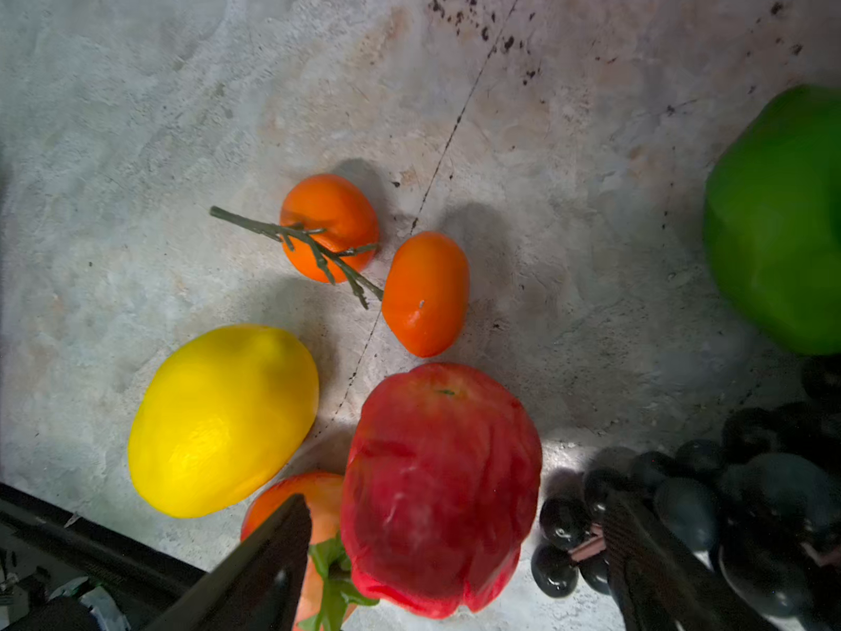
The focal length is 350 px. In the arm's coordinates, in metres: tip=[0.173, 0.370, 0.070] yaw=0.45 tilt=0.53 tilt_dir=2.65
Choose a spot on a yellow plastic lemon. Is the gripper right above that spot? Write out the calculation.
Yellow plastic lemon: at (226, 415)
Where the gripper would land: (452, 513)
Error right in the image ≈ -0.089 m
Error up in the image ≈ 0.014 m
Image right, in the arm's axes = (cos(yaw), sin(yaw)) = (cos(0.45), sin(0.45)) = (0.900, 0.435)
Image up, in the arm's axes = (-sin(yaw), cos(yaw)) = (-0.435, 0.900)
Move = error right × image right + error up × image up = -0.089 × (0.900, 0.435) + 0.014 × (-0.435, 0.900) = (-0.086, -0.026) m
Target = tip + move = (0.173, 0.370) + (-0.086, -0.026) = (0.087, 0.344) m
Length of the move = √((-0.086)² + (-0.026)²) = 0.090 m
Lined up (within 0.02 m)? 0.090 ≥ 0.02, so no
